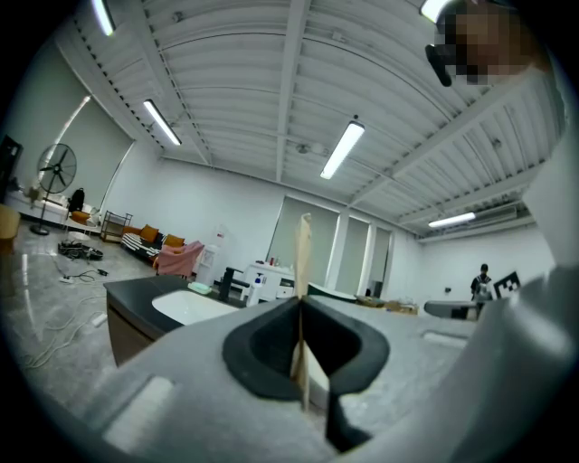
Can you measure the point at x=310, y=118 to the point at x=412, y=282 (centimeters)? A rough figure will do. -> 504 centimeters
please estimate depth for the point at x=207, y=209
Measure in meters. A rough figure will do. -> 2.85 meters
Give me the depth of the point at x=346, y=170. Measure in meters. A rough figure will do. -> 2.36 meters
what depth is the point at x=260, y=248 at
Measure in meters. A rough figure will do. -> 2.94 meters
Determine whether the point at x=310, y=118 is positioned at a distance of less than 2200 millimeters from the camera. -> yes
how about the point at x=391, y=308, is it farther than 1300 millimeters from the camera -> yes
